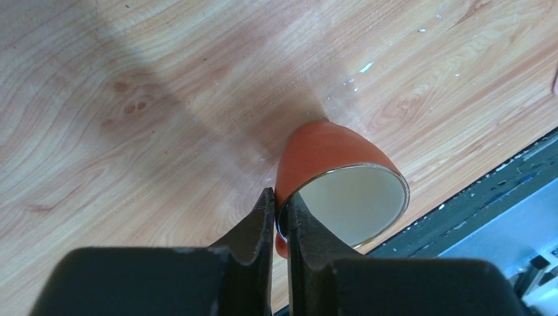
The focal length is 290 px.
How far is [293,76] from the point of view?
148mm

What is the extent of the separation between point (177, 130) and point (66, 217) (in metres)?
0.077

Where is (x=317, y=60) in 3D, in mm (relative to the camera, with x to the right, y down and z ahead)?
(17, -52, 147)

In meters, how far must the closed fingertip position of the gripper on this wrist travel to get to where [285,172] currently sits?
0.018

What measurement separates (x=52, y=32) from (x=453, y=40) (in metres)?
0.203

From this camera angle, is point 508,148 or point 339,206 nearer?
point 339,206

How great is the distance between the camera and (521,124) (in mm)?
268

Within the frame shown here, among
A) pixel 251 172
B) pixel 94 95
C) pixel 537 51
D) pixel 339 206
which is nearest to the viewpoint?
pixel 94 95

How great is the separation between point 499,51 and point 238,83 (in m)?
0.183

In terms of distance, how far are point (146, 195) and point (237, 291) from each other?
14.1 cm

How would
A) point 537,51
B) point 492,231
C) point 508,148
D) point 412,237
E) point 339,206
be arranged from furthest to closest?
point 492,231 → point 412,237 → point 508,148 → point 537,51 → point 339,206

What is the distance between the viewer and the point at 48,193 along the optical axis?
137mm

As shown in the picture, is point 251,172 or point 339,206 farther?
point 251,172

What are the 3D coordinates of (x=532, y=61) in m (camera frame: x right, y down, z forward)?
(0.190, -0.076, 0.215)

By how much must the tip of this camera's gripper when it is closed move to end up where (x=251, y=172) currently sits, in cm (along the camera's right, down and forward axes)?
(-1.9, -1.0, 2.9)

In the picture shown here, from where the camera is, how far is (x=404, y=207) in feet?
0.462

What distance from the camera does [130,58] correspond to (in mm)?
116

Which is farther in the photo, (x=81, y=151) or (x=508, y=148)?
(x=508, y=148)

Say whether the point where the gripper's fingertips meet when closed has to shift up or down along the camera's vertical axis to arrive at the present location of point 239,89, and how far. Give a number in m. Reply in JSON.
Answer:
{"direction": "up", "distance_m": 0.053}

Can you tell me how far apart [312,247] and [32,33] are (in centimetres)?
12.1

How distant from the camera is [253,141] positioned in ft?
0.538

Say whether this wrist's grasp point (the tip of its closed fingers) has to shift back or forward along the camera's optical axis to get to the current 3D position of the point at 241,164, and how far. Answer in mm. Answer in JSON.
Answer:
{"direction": "forward", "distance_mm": 22}

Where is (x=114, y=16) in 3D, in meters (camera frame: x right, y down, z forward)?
(-0.063, -0.054, 0.105)

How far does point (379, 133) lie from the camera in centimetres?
20.0

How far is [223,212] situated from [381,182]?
104 mm

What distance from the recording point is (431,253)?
0.372 meters

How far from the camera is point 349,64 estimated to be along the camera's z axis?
156 mm
